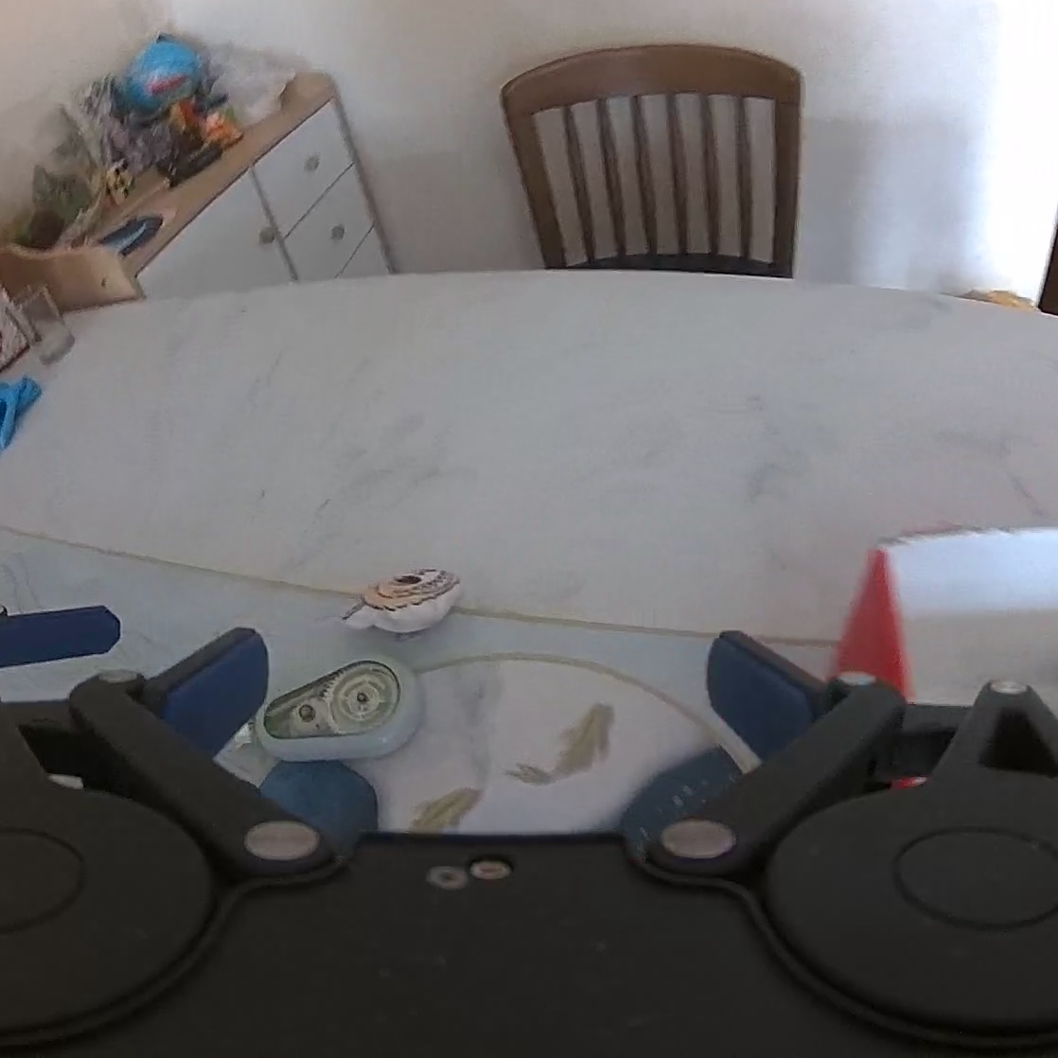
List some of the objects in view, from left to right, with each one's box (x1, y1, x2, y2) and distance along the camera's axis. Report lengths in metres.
- clear drinking glass: [15, 286, 74, 364]; 0.659 m
- white drawer cabinet: [137, 92, 390, 299]; 1.048 m
- white seashell: [344, 569, 463, 634]; 0.313 m
- wooden chair: [502, 44, 802, 277]; 1.020 m

